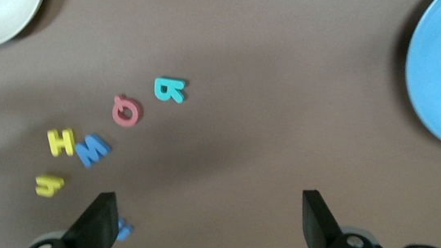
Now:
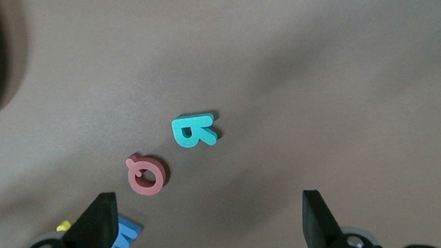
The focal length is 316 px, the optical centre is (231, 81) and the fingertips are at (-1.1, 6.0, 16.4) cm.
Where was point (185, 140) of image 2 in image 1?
[160, 94]
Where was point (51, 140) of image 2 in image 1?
[63, 68]
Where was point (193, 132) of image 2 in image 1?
[168, 90]
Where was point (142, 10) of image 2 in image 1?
out of view
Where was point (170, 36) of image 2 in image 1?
[171, 21]
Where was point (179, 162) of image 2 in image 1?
[152, 109]
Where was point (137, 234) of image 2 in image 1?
[106, 152]
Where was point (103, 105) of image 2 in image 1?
[109, 54]
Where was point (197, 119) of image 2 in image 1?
[174, 82]
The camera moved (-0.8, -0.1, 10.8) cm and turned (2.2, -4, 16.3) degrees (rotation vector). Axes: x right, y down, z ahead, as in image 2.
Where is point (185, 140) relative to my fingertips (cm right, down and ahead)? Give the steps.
Same point in image 1: (160, 94)
Lens distortion: small
Corrected for the turn = (160, 94) rotated by (-2.2, 4, -16.3) degrees = (190, 122)
Shift in y = 122 - 140 = -18 px
Pixels from centre = 122 - 81 = 41 px
Depth = (focal length · move down - pixels from centre · move ahead) / shift = (316 · (-0.1) - 41 · 10.8) / (-18) = (-31.6 - 442.8) / (-18) = -474.4 / (-18) = 26.4 cm
Right of the camera = (x - centre x) · depth / focal length = (185 - 231) · 26.4 / 316 = -3.8 cm
Down from the camera = (y - centre y) · depth / focal length = (140 - 81) · 26.4 / 316 = 4.9 cm
From the fingertips = (right, down, depth) - fingertips = (-3.8, 4.9, 26.4) - (-1.1, 6.0, 16.4) = (-2.7, -1.1, 10.0) cm
Between the fingers? no
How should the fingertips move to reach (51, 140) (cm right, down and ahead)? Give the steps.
Same point in image 1: (63, 68)
Lens distortion: small
Corrected for the turn = (63, 68) rotated by (-2.2, 4, -16.3) degrees = (94, 123)
Shift in x = 94 - 51 = 43 px
Pixels from centre = 94 - 231 = -137 px
Depth = (focal length · move right - pixels from centre · move ahead) / shift = (316 · (-0.8) - (-137) · 10.8) / 43 = (-252.8 - (-1479.6)) / 43 = 1226.8 / 43 = 28.5 cm
Right of the camera = (x - centre x) · depth / focal length = (51 - 231) · 28.5 / 316 = -16.2 cm
Down from the camera = (y - centre y) · depth / focal length = (140 - 81) · 28.5 / 316 = 5.3 cm
From the fingertips = (right, down, depth) - fingertips = (-16.2, 5.3, 28.5) - (-1.1, 6.0, 16.4) = (-15.1, -0.7, 12.1) cm
Between the fingers? no
